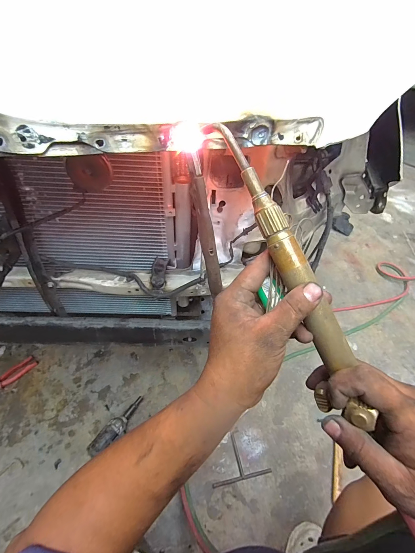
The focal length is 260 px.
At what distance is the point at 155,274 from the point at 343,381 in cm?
45.2

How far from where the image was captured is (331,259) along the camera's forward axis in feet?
4.705

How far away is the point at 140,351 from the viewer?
1.008 m

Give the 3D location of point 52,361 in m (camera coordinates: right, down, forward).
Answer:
(-0.565, 0.310, 0.959)

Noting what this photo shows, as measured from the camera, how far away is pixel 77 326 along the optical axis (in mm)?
627

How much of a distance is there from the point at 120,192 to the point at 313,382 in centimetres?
45.8

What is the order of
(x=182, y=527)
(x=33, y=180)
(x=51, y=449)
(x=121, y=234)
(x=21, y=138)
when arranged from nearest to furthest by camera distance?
(x=21, y=138) < (x=33, y=180) < (x=121, y=234) < (x=182, y=527) < (x=51, y=449)

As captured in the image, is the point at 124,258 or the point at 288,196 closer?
the point at 288,196

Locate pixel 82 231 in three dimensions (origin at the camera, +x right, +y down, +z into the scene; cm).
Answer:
(-27.4, -9.8, 57.9)

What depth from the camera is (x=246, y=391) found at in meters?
0.220

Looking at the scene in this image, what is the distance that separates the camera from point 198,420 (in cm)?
22.7

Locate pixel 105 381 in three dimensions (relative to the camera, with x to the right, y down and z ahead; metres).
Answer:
(-0.360, 0.374, 0.934)

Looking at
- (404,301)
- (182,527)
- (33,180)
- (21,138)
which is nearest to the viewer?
(21,138)

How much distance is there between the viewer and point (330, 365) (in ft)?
0.812

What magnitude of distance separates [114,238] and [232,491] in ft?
2.542

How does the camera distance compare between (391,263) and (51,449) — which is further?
(391,263)

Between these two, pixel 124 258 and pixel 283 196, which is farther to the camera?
pixel 124 258

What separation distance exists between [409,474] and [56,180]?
0.627 meters

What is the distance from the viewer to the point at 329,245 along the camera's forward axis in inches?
58.12

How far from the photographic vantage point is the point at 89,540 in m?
0.233

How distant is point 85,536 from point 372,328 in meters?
1.220

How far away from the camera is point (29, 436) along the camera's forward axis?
803 millimetres

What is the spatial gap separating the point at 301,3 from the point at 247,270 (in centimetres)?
104.8
